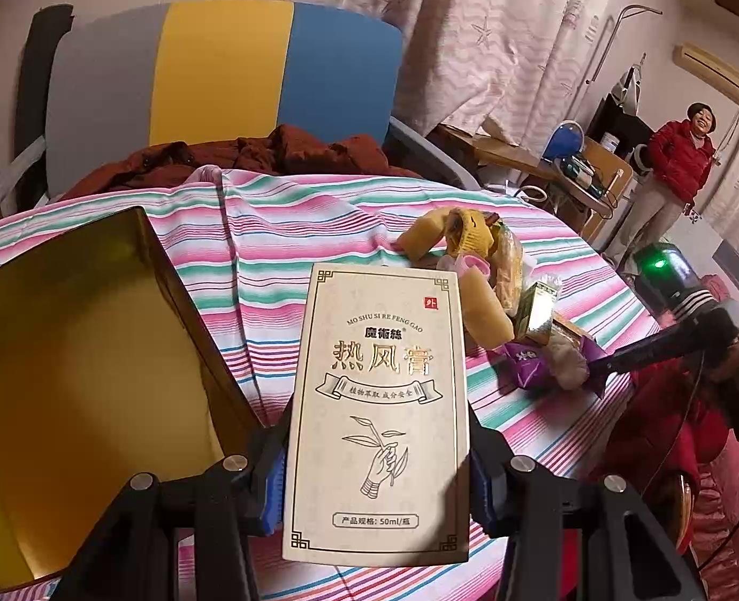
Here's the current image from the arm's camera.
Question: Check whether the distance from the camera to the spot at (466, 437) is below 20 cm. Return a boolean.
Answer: True

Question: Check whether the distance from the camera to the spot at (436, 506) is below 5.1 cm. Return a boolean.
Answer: False

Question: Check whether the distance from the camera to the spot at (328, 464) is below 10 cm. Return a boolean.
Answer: True

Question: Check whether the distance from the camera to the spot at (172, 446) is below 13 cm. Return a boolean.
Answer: False

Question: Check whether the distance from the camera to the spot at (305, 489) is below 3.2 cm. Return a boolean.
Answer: False

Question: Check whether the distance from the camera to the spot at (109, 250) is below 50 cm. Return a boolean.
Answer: True

